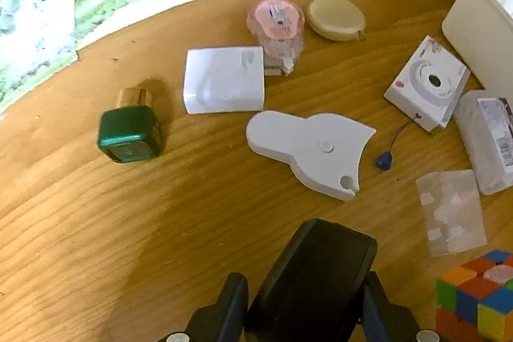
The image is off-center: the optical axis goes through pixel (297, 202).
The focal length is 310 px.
Determine the vector, in centimeters, from the camera's origin to the pink tape dispenser, with components along x right, y down, z forward. (-2.0, -14.6, 21.9)
